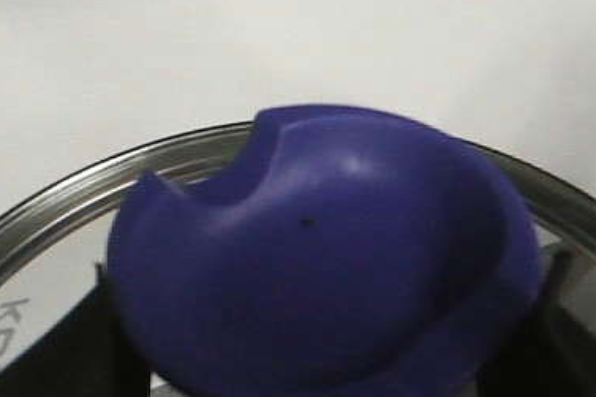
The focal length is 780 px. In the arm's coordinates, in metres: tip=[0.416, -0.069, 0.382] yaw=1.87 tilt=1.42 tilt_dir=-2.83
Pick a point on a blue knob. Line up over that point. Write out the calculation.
Blue knob: pixel (328, 285)
Going straight down, the gripper lands at: (320, 321)
Offset right in the picture ≈ 0.001 m
Offset up in the picture ≈ -0.003 m
Picture right, in the arm's axes = (cos(yaw), sin(yaw)) = (cos(1.87), sin(1.87)) = (-0.295, 0.956)
Picture up, in the arm's axes = (-sin(yaw), cos(yaw)) = (-0.956, -0.295)
Move = offset right × picture right + offset up × picture up = 0.001 × (-0.295, 0.956) + (-0.003) × (-0.956, -0.295) = (0.003, 0.002) m
Goal = tip + move = (0.416, -0.069) + (0.003, 0.002) = (0.419, -0.067) m
Length of the move = √(0.003² + 0.002²) = 0.004 m
Lined up already (within 0.02 m)? 0.004 < 0.02, so yes
